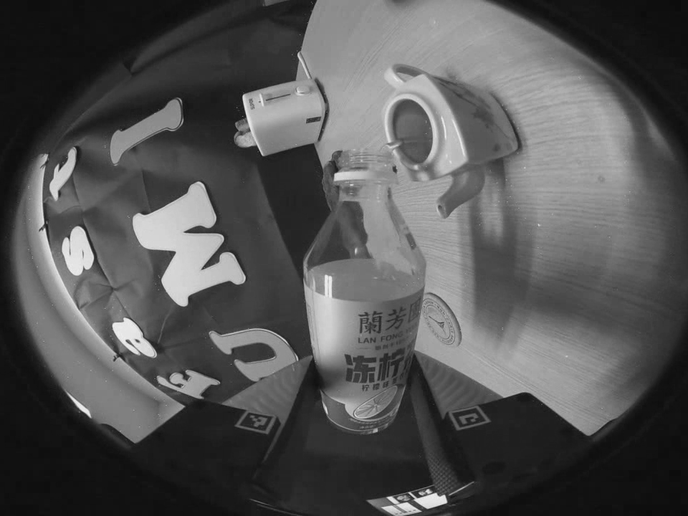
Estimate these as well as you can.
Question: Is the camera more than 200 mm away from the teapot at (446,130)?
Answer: no

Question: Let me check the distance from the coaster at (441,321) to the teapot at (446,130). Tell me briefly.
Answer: Roughly 291 mm.

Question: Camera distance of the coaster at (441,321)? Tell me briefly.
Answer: I'd estimate 297 mm.

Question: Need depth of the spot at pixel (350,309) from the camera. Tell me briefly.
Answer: I'd estimate 90 mm.

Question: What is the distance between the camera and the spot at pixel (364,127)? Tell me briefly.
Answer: That's 272 mm.

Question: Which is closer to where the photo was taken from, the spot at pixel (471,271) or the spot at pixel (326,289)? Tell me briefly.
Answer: The spot at pixel (326,289) is closer.

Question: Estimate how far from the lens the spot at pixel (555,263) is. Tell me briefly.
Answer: It's about 104 mm away.

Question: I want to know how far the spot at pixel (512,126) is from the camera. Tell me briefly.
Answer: 90 mm, roughly.

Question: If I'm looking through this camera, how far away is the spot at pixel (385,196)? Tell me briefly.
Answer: I'd say 101 mm.

